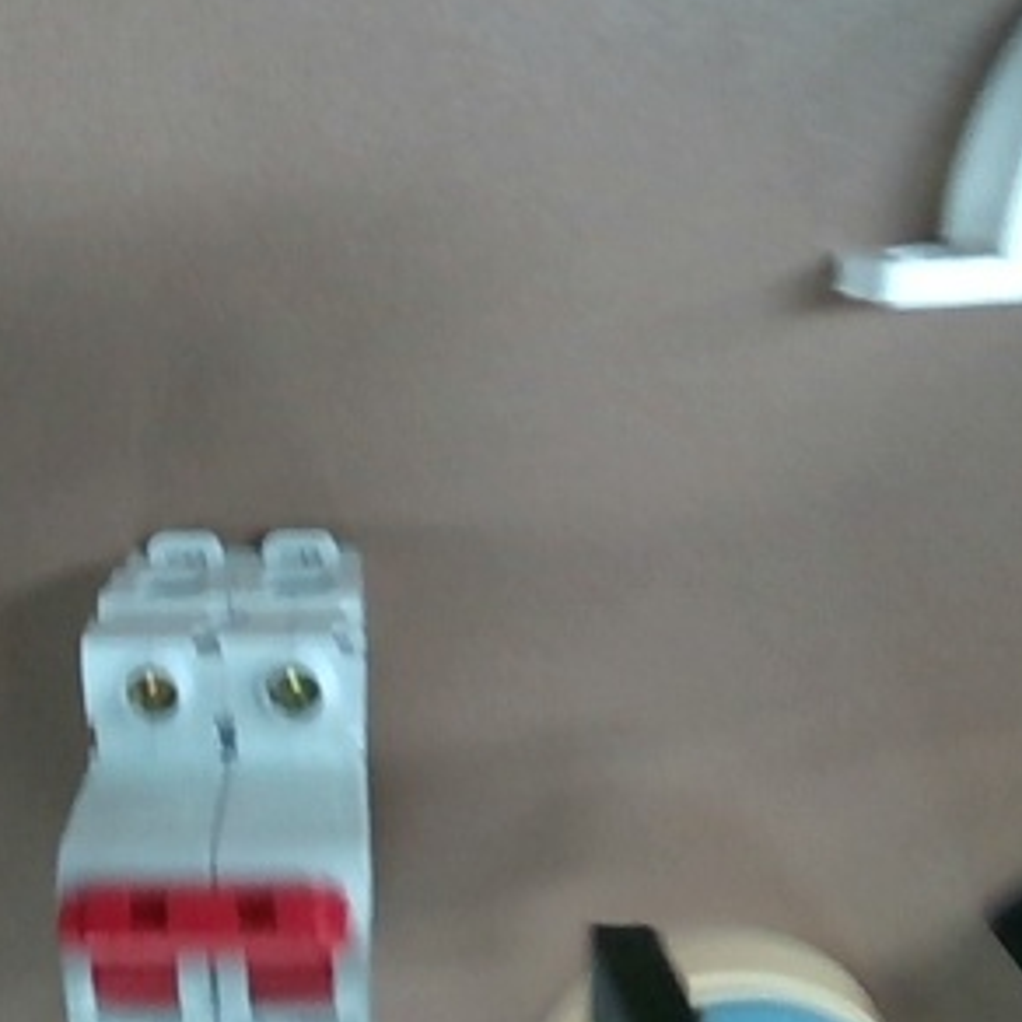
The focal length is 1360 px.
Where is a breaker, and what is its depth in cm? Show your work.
Pixel: (218, 852)
Opposite edges: (57, 859), (372, 859)
Span in pixels = 372 − 57 = 315 px
Physical span ≈ 3.5 cm
Depth = focal length × physical span / span in pixels = 1360 × 3.5 / 315 = 15.1 cm
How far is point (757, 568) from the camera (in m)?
0.207
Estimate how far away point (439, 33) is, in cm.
18.7
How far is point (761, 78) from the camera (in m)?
0.187
